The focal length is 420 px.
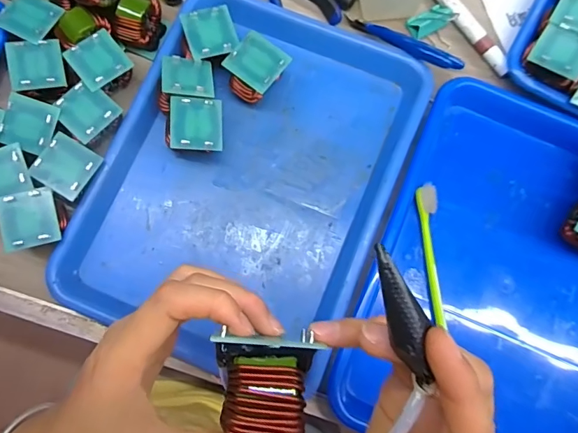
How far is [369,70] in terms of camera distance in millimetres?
418

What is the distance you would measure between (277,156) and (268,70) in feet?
0.26

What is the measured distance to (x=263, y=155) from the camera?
401mm

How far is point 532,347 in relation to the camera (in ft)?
1.33

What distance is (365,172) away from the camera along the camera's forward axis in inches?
15.93

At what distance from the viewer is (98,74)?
352 millimetres

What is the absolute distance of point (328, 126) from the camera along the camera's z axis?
0.41 meters

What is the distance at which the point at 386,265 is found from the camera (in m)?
0.14

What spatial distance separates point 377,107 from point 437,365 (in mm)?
315

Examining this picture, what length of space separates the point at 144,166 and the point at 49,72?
0.12 m

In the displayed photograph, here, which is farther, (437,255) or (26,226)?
(437,255)

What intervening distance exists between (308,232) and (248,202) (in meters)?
0.06

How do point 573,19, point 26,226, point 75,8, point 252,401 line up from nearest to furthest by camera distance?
point 252,401, point 26,226, point 75,8, point 573,19

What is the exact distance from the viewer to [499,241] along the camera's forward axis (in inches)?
16.67

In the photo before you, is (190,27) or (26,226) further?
(190,27)

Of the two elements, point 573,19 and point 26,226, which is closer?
point 26,226

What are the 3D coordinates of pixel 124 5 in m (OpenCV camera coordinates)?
(-0.151, -0.193, 0.366)

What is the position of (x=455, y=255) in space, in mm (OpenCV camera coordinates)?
(150, 36, 411)

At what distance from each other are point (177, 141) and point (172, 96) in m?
0.04

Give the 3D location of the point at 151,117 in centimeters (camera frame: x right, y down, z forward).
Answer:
(-13.2, -9.4, 38.7)

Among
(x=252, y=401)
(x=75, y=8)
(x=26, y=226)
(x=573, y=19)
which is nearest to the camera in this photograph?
(x=252, y=401)

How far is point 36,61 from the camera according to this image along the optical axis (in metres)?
0.35

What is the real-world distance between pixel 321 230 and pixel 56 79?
0.898 ft
